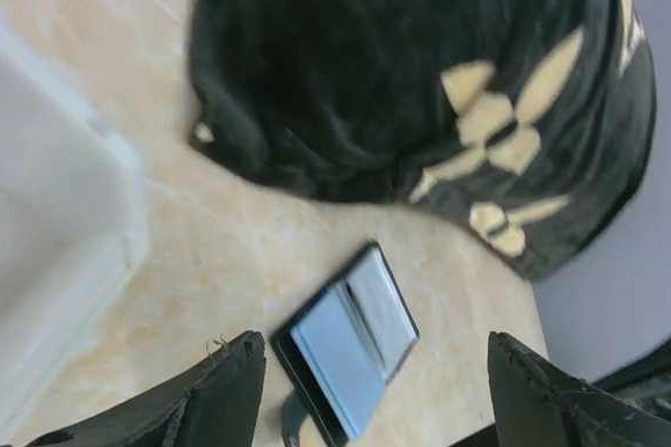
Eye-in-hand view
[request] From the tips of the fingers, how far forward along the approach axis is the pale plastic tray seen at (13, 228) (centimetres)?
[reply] Close to 7.7 cm.
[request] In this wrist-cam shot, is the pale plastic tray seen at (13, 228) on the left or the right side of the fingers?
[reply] Should be left.
